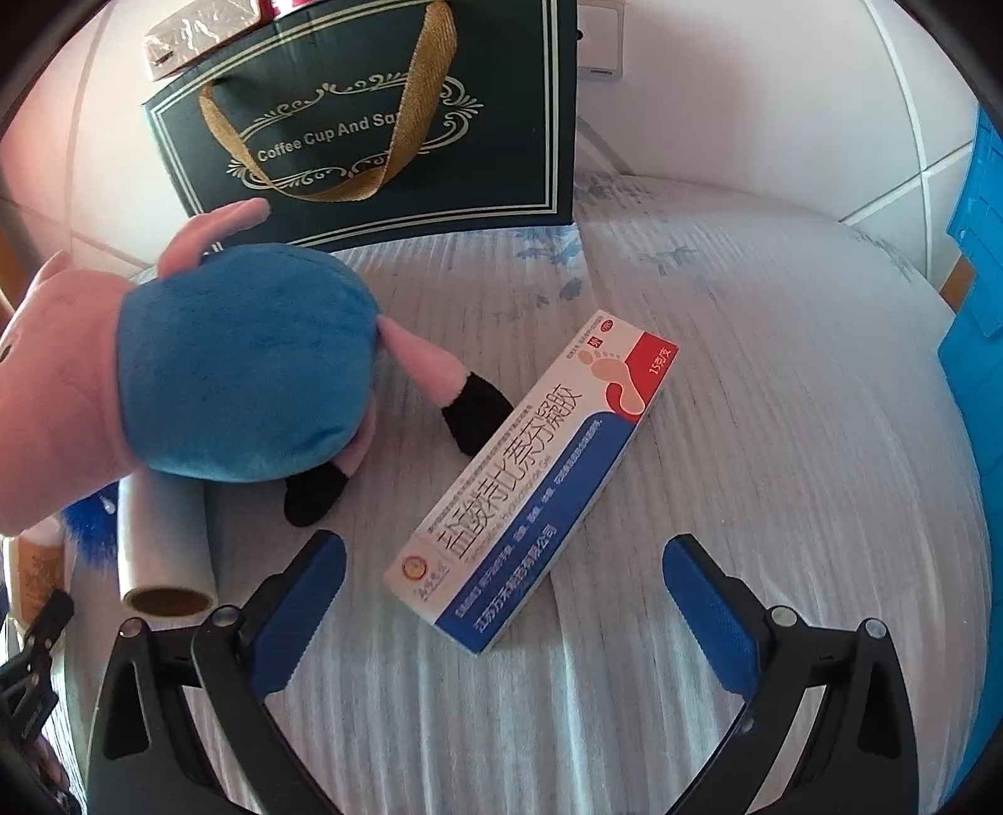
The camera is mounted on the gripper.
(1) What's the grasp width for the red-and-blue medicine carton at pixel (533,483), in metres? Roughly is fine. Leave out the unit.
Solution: 0.04
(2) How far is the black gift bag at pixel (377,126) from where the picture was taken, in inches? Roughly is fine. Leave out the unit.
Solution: 6
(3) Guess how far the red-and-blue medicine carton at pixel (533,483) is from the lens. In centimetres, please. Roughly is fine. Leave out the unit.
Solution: 12
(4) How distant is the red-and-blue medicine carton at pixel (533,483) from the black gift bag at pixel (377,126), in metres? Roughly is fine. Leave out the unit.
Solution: 0.21
